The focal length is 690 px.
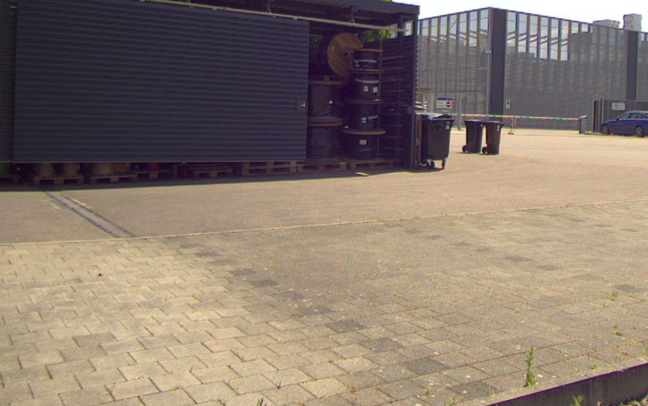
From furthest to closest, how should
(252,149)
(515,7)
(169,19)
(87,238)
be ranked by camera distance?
1. (515,7)
2. (252,149)
3. (169,19)
4. (87,238)

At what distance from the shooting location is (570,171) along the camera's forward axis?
1423 cm

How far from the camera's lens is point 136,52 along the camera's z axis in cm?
1225

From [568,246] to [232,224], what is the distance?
3526 millimetres

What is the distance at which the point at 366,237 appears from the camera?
7.05 meters

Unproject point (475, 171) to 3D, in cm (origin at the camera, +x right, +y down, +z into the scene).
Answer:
(311, -63, 1413)

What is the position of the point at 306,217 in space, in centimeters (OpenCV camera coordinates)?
(-20, 16, 825)

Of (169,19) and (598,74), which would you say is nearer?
(169,19)

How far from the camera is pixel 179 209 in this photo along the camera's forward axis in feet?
28.5

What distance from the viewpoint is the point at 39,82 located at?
37.8ft

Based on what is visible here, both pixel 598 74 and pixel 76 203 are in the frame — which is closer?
pixel 76 203

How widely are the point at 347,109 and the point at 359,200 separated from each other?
5.97 m

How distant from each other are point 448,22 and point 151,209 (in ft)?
167

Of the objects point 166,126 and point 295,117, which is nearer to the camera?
point 166,126

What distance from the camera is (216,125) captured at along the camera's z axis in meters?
13.2

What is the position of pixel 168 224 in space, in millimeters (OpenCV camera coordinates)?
(-1666, 212, 7632)

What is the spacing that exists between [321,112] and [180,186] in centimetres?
440

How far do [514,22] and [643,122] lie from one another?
19.4 m

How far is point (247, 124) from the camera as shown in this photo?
13.5 m

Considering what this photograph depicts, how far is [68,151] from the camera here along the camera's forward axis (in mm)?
11918

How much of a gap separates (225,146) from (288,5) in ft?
13.8

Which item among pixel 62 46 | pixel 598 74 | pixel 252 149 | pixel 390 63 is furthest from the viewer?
pixel 598 74

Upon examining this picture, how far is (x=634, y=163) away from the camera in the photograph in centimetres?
1649
